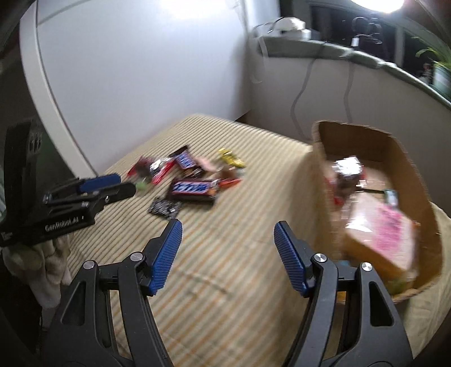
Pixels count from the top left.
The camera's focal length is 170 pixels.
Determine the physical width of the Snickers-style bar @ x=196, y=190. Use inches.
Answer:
About 1.3in across.
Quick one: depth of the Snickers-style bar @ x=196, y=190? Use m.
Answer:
About 0.232m.
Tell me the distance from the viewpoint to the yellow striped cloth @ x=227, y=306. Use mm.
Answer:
About 138mm from the camera.
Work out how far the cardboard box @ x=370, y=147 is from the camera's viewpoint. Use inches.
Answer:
9.1in or so.
